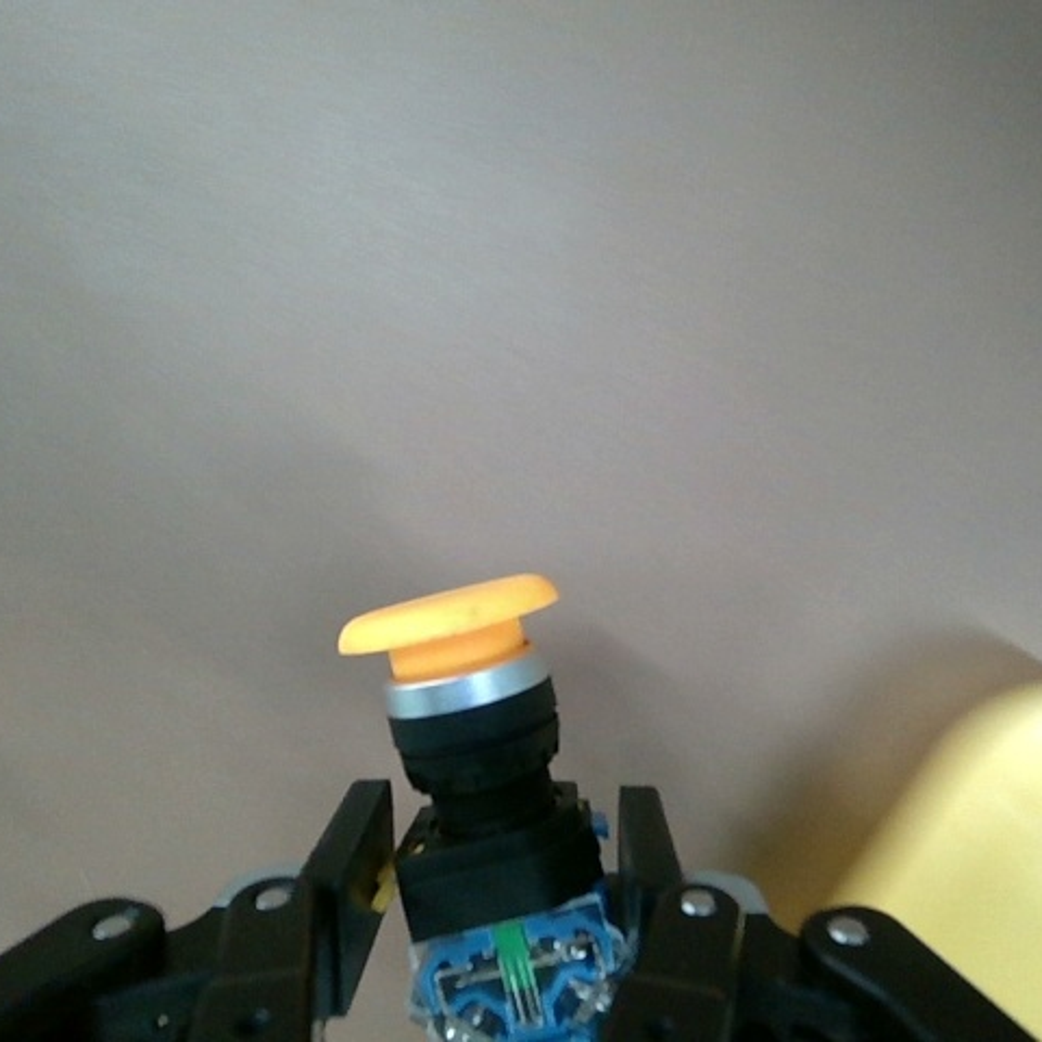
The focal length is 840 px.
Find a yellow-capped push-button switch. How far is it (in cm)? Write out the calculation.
Pixel: (456, 630)
Edges: (441, 592), (461, 674)
Apparent size = √((461 - 441)² + (674 - 592)²) = 84 px
Physical size ≈ 1.4 cm
Depth = focal length · physical size / apparent size = 840 · 1.4 / 84 = 14.0 cm
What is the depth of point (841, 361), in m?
0.222
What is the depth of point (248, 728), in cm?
22.9
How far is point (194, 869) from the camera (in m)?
0.232
